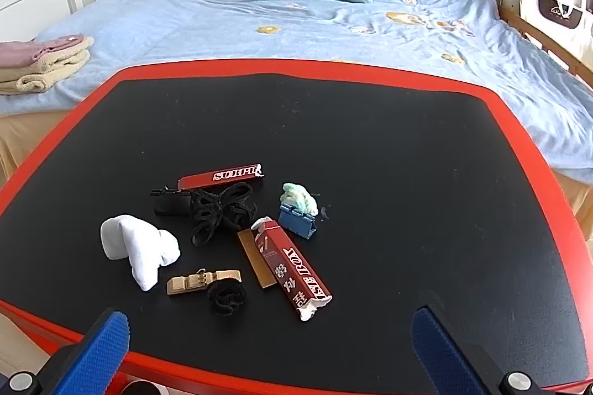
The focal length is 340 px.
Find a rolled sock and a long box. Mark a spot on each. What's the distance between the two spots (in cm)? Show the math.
Rolled sock: at (140, 247), depth ≈ 24.1 cm
Long box: at (293, 273), depth ≈ 24.4 cm
Offset across the image ≈ 11.5 cm
Depth offset = 24.4 − 24.1 = 0.3 cm
Straight-line distance = √(offset across the image² + depth offset²) = √(11.5² + 0.3²) = 11.5 cm
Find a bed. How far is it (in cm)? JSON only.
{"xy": [324, 38], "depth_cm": 80.4}
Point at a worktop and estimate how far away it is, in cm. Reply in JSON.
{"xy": [434, 166], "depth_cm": 34.1}
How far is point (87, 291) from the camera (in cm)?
25.9
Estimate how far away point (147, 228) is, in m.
0.25
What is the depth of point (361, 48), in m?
0.74
